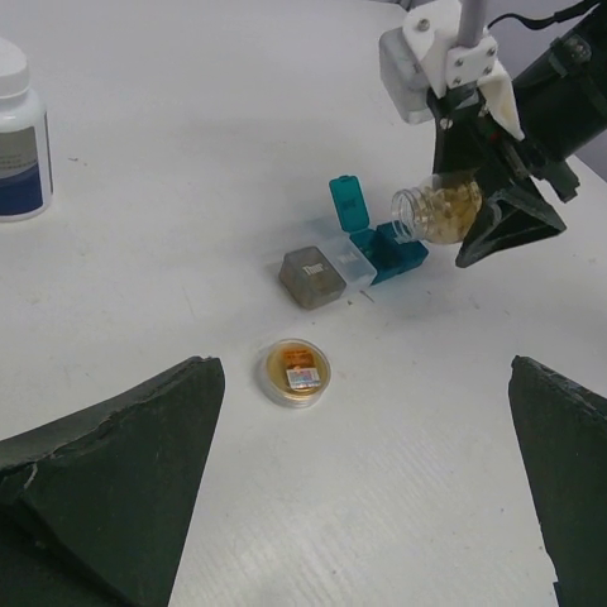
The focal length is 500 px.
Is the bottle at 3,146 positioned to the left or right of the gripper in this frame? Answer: left
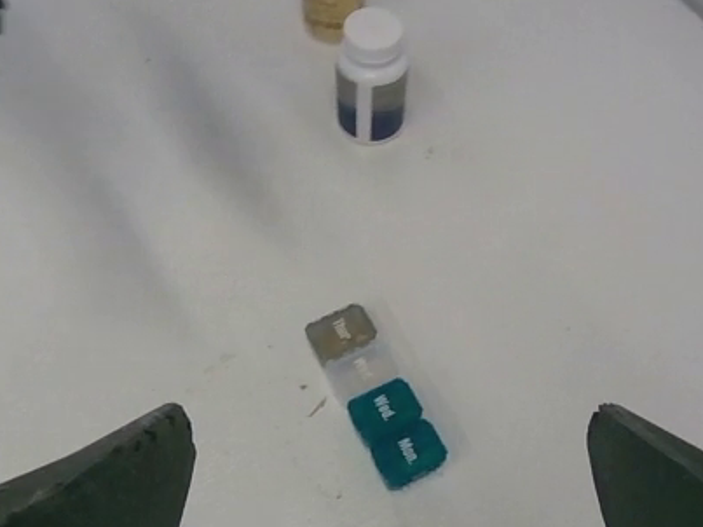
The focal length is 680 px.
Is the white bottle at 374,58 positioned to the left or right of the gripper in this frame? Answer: left
